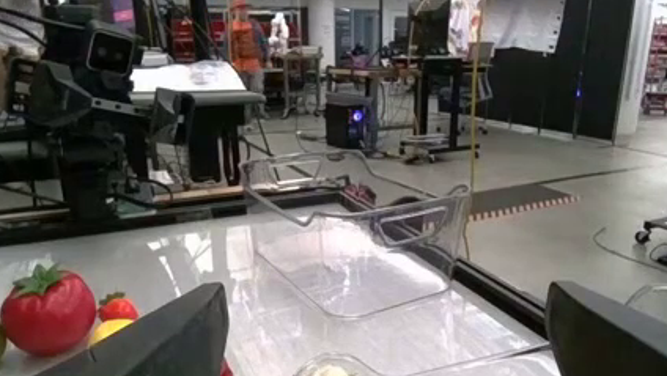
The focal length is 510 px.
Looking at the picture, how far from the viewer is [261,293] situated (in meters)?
0.528

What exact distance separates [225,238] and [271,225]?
0.071 m

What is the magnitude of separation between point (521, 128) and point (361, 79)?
2019 millimetres

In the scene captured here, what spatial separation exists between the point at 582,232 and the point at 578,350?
318.3 centimetres

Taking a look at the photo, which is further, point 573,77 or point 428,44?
point 573,77

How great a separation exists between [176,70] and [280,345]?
1.086 metres

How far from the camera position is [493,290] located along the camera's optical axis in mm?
501

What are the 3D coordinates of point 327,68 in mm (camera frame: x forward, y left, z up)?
(5340, 55, 1220)

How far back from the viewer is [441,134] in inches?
202.20

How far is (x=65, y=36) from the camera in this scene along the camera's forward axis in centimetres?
57.6

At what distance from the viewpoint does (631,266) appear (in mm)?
2473

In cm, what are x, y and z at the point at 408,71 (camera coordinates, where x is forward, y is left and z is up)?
(470.4, -67.9, 104.9)

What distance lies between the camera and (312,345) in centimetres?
43.0

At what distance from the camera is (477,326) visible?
1.480 feet

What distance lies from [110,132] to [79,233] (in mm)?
197

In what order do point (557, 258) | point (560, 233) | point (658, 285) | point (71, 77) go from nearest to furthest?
point (71, 77) → point (658, 285) → point (557, 258) → point (560, 233)

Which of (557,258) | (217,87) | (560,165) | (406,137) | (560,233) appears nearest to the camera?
(217,87)

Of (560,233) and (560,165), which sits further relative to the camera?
(560,165)

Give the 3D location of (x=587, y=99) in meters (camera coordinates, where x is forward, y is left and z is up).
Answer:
(5.141, -2.549, 0.879)

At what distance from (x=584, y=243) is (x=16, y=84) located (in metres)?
2.867

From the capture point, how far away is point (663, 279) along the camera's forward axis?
91.83 inches

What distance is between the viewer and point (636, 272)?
7.860ft

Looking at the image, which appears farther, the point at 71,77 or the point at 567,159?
the point at 567,159
